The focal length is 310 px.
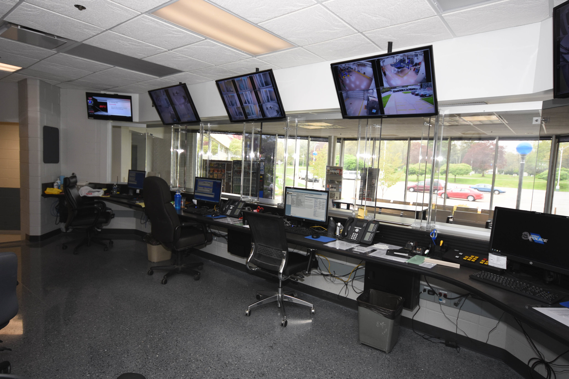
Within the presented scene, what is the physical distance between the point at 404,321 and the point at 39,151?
599 centimetres

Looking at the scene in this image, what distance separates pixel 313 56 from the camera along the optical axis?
3.37 meters

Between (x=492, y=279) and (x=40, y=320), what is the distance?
376 cm

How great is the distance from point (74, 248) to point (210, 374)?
3926 mm

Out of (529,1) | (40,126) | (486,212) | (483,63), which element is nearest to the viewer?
(529,1)

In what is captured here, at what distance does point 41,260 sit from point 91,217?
925mm

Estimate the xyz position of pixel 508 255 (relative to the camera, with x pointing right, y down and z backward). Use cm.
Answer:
(165, 49, -231)

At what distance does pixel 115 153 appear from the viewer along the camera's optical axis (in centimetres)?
625

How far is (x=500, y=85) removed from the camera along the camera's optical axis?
2527 millimetres

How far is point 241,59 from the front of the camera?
11.7 feet

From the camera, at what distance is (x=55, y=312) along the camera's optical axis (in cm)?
299

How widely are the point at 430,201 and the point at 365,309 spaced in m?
1.26

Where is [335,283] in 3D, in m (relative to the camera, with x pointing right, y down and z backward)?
(0.58, 1.07, -3.56)

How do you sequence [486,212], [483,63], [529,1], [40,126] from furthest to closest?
[40,126]
[486,212]
[483,63]
[529,1]

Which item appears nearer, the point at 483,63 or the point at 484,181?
the point at 483,63

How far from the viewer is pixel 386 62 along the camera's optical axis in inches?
111

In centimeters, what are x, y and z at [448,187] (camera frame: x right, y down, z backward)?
(179, -2, -343)

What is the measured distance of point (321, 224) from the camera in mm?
3549

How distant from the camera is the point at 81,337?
2.61 m

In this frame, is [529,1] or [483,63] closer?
[529,1]

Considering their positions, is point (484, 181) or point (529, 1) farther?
point (484, 181)

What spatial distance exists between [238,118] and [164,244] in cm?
199

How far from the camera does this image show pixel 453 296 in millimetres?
2807
